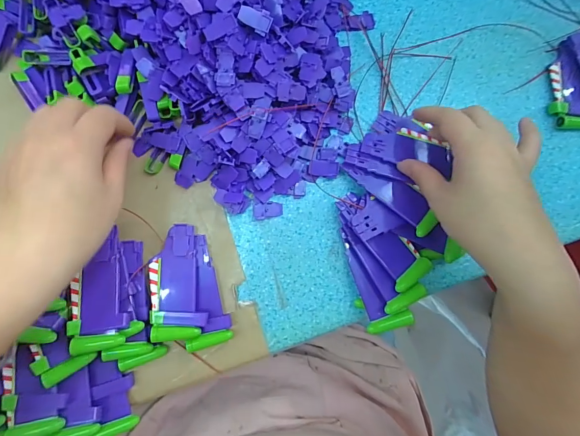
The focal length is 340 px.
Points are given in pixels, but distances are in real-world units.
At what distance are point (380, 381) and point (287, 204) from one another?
10.72 inches

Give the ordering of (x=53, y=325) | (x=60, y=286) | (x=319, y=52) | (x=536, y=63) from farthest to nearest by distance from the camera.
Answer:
(x=536, y=63) > (x=319, y=52) > (x=53, y=325) > (x=60, y=286)

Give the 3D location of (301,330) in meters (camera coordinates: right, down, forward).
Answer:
(0.009, 0.095, 0.310)

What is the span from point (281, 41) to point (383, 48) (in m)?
0.108

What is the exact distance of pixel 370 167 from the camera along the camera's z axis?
300 mm

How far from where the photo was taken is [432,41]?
32.6cm

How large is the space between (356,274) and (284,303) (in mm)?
67

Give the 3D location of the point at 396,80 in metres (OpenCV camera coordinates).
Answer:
(0.100, -0.130, 0.320)

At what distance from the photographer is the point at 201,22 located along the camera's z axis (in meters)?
0.256

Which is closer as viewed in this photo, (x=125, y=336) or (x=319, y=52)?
(x=125, y=336)

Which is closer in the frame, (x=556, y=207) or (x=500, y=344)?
(x=500, y=344)

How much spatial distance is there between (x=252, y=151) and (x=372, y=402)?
12.87 inches

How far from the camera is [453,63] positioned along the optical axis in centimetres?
32.4

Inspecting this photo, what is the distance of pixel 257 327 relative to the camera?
0.999ft

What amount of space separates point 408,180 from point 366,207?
1.61 inches

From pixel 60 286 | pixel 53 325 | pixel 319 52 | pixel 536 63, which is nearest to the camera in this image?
pixel 60 286

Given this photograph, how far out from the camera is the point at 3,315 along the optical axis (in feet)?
0.592

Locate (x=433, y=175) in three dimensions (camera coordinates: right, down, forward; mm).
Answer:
(105, -33, 261)

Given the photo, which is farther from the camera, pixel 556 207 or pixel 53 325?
pixel 556 207

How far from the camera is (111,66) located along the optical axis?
26.7 cm

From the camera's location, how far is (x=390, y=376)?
1.493 ft

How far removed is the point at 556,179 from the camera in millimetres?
330

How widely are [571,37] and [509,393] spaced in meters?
0.322
